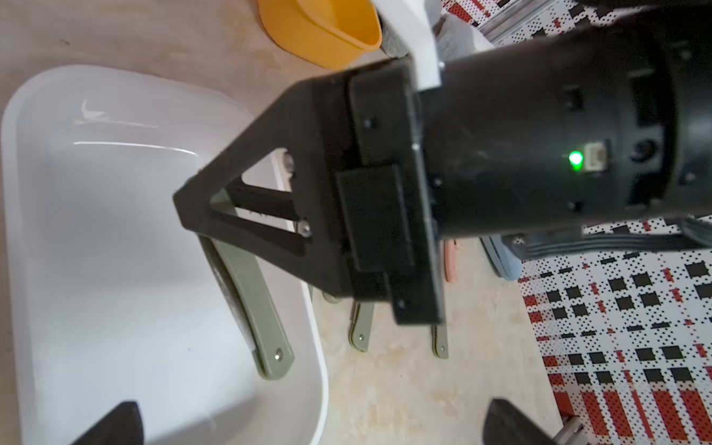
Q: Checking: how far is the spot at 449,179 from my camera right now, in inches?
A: 4.3 in or so.
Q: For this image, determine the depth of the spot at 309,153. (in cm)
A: 10.6 cm from the camera.
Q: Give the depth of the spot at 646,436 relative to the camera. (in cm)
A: About 66.2 cm from the camera.
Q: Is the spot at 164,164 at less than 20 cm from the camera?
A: No
